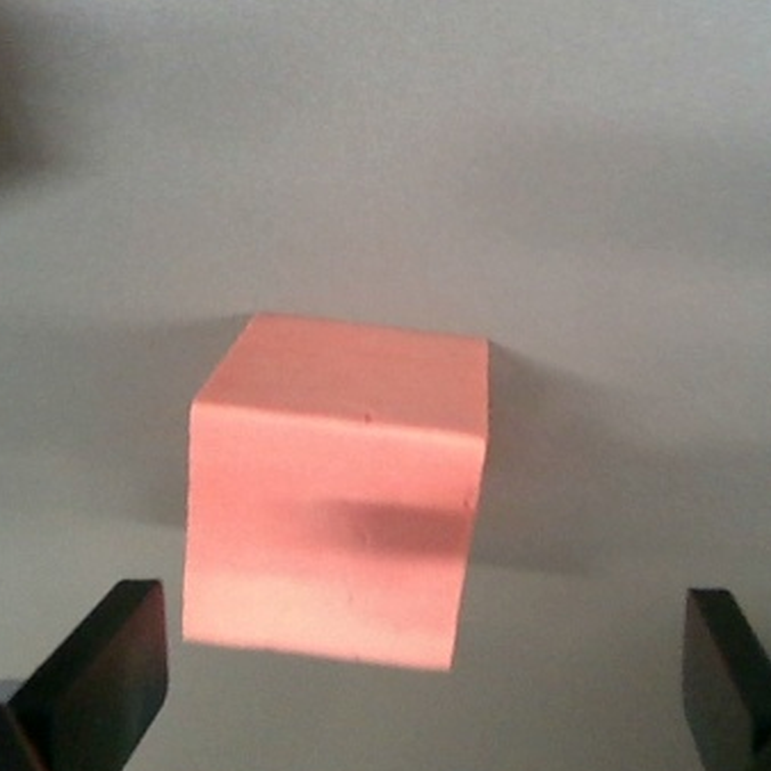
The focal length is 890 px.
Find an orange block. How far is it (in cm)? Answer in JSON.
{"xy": [341, 436], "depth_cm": 18.2}
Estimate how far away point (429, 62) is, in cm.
21.5
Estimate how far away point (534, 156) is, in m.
0.223
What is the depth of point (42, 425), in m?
0.246
